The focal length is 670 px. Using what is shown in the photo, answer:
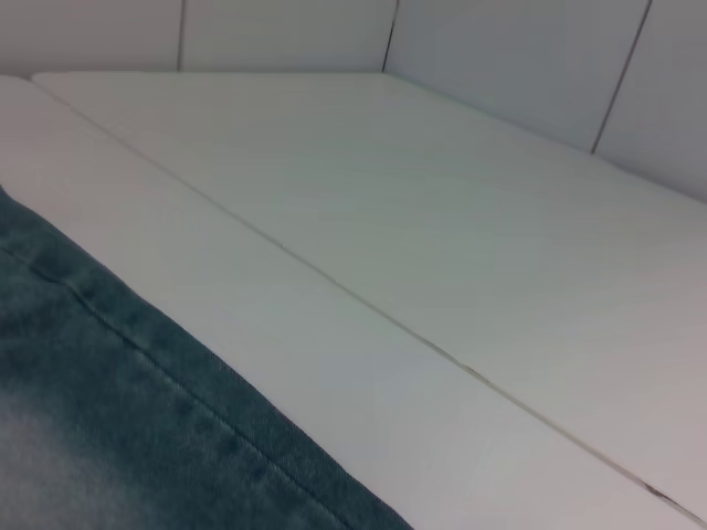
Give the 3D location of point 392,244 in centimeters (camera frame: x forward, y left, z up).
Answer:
(49.9, -2.4, 1.7)

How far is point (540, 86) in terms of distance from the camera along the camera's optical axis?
0.939 meters

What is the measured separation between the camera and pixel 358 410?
0.315 metres

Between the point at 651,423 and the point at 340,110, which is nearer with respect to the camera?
the point at 651,423

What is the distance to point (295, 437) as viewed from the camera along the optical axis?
282 mm

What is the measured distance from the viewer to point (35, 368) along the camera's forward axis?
0.286m

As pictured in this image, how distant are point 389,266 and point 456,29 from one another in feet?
2.114

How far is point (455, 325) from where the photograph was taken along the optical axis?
410 millimetres

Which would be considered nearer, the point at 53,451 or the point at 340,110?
the point at 53,451

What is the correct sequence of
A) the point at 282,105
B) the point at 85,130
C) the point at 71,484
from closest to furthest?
the point at 71,484 < the point at 85,130 < the point at 282,105

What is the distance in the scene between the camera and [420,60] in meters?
1.041

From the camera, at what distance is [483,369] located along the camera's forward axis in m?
0.372

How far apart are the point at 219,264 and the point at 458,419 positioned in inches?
6.96

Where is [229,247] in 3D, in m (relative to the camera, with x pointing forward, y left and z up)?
(0.434, 0.085, 0.012)

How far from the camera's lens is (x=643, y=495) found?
30.6cm

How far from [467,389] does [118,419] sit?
0.568 feet

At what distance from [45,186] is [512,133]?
2.117 feet

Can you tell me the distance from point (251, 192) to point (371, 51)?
1.917ft

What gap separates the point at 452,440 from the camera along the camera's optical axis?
0.311 meters

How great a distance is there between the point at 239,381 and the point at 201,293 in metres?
0.088

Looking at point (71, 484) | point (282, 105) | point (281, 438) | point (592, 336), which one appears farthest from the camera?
point (282, 105)

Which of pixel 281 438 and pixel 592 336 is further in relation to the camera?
pixel 592 336

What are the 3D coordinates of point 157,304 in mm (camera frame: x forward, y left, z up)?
(357, 108, -20)
